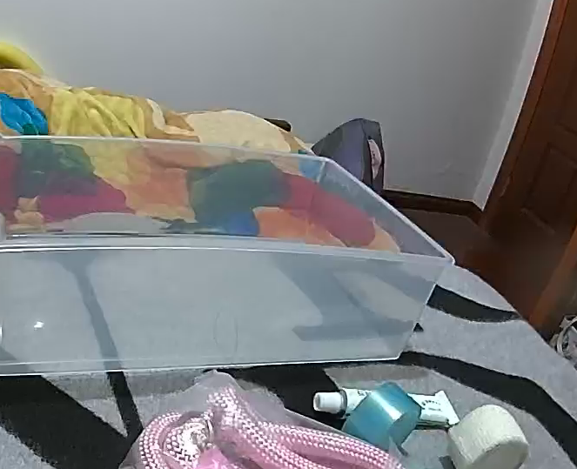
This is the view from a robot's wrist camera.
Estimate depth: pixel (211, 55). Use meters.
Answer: The range from the camera to pixel (211, 55) is 1.8 metres.
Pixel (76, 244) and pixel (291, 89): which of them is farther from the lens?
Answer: Between pixel (76, 244) and pixel (291, 89), the one lying at greater depth is pixel (291, 89).
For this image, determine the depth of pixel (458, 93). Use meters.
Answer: The camera sees pixel (458, 93) at a depth of 2.3 metres.
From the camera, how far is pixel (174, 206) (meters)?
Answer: The camera is separated from pixel (174, 206) by 0.4 metres.
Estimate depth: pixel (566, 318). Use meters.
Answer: Seen from the camera, pixel (566, 318) lies at a depth of 1.5 metres.
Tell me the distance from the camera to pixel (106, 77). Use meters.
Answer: By my estimate, pixel (106, 77) is 1.7 metres from the camera.
